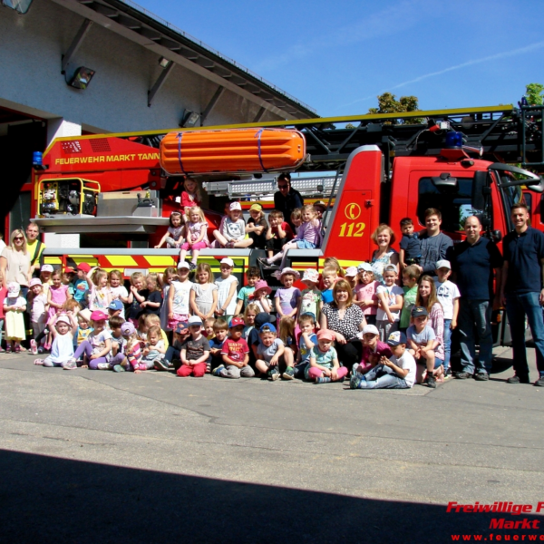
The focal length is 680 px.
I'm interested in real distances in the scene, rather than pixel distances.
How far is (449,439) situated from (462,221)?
4.36 metres

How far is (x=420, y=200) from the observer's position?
9492 mm

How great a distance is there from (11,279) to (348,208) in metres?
5.60

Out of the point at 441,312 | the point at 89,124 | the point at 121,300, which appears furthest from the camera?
the point at 89,124

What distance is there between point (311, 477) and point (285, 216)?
6.92 metres

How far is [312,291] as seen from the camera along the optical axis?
9.16 m

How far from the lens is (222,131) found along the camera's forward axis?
419 inches

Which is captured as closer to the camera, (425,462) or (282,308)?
(425,462)

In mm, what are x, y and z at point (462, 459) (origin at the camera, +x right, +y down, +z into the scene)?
(1410, 1383, 4996)

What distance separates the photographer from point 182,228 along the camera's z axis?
426 inches

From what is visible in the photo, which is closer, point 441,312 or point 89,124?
point 441,312

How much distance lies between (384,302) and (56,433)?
453cm

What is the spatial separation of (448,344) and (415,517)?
4.96 metres

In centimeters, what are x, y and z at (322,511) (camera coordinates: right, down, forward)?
(29, 138, 389)

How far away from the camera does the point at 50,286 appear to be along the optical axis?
11.0 m

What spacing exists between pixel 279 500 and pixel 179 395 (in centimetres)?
353

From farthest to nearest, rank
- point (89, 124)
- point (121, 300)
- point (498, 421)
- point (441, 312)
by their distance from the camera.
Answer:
point (89, 124)
point (121, 300)
point (441, 312)
point (498, 421)

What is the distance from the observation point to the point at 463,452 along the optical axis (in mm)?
5172

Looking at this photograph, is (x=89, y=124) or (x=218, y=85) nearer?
(x=89, y=124)

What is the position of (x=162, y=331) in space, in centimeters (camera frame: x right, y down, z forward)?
(-157, 85, 970)

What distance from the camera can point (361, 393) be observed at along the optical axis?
7594 mm

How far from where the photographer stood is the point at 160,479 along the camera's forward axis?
4.47 metres

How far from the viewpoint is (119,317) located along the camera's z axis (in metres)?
9.62
